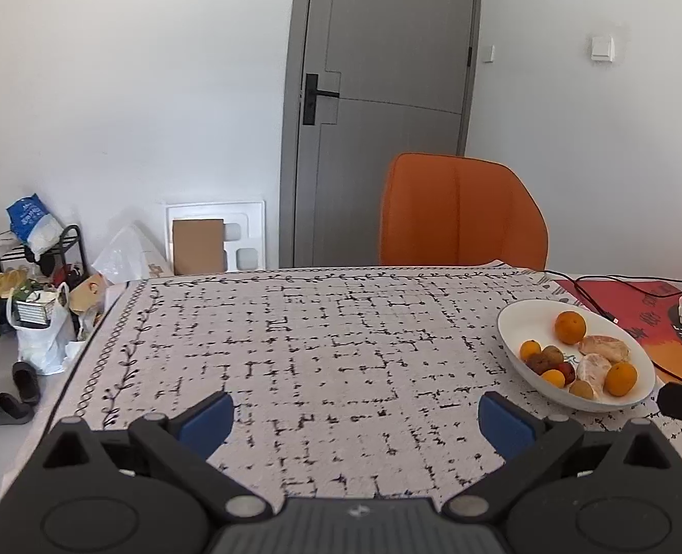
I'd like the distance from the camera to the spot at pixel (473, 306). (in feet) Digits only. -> 1.6
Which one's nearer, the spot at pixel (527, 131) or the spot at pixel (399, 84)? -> spot at pixel (527, 131)
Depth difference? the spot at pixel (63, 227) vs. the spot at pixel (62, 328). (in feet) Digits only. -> 0.7
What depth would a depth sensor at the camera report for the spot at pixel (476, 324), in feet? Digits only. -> 1.5
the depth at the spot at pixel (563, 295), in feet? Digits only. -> 1.8
